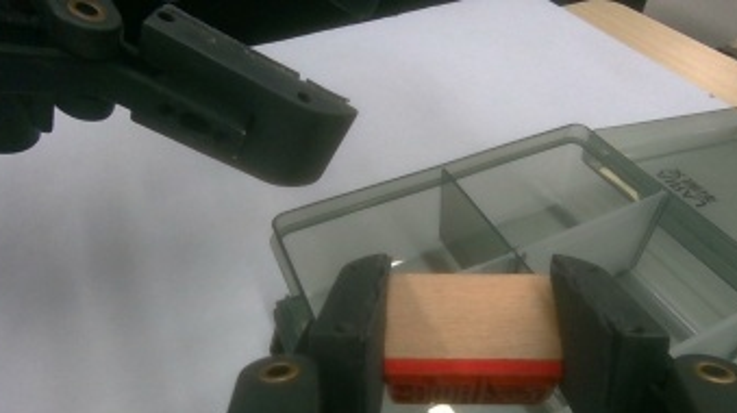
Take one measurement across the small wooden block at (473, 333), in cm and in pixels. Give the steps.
Actual size ≈ 2.4 cm
Endpoints: (473, 274), (473, 403)
Size in pixels = 403 − 274 = 129 px
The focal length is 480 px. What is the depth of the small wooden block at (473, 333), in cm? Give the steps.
Distance = focal length × actual size / size in pixels = 480 × 2.4 / 129 = 8.9 cm
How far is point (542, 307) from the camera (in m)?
0.09
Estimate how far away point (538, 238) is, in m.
0.21
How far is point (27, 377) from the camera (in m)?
0.17
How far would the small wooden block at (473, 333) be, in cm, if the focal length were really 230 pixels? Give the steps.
Distance = focal length × actual size / size in pixels = 230 × 2.4 / 129 = 4.3 cm
